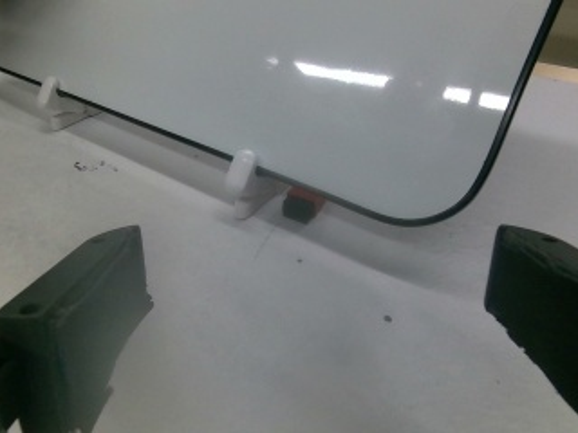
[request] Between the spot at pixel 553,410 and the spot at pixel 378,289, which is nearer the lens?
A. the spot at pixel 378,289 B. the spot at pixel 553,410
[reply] B
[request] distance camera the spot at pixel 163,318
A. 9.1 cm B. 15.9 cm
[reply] B
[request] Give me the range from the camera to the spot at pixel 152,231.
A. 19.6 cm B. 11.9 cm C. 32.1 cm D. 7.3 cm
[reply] A
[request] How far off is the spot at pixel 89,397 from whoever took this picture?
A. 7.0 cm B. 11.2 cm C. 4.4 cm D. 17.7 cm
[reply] A
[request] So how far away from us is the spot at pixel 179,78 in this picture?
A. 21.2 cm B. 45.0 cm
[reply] A
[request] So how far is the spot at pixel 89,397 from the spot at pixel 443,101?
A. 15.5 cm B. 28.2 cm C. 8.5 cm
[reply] A
